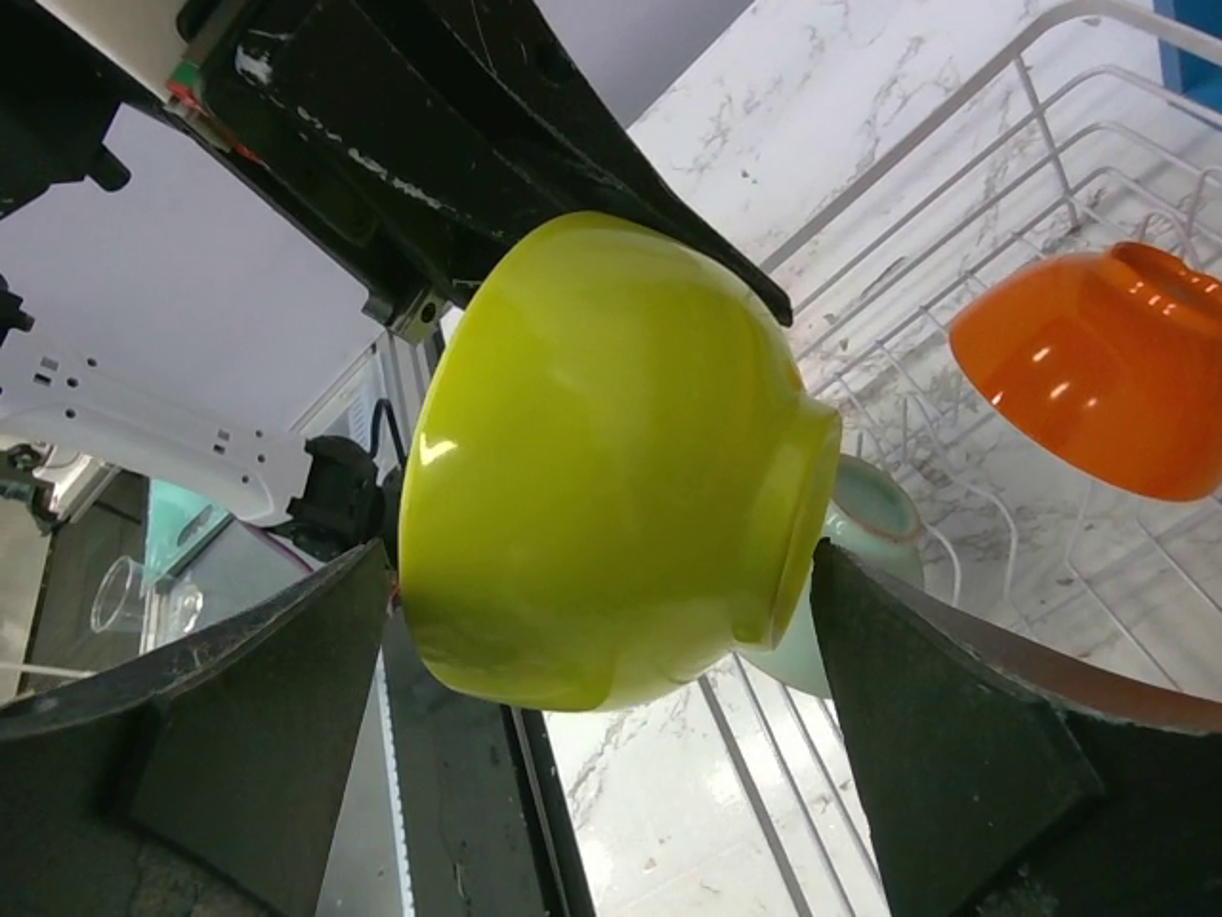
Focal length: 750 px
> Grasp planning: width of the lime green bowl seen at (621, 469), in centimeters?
Something like 7.7 cm.
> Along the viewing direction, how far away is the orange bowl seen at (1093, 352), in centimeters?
About 26.8 cm.
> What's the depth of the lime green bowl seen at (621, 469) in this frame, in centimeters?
Maybe 12.6 cm.
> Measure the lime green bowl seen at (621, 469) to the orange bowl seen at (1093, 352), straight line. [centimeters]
Roughly 22.8 cm in a straight line.
